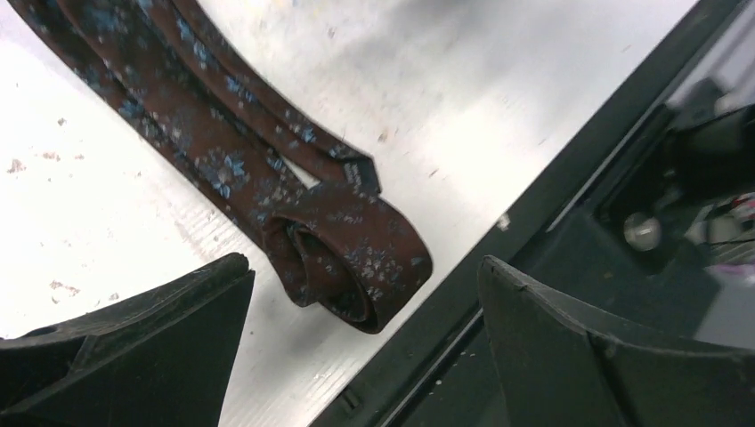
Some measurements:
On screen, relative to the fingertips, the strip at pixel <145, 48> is higher.
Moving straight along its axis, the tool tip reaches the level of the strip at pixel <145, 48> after 5 in.
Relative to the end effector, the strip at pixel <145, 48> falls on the left.
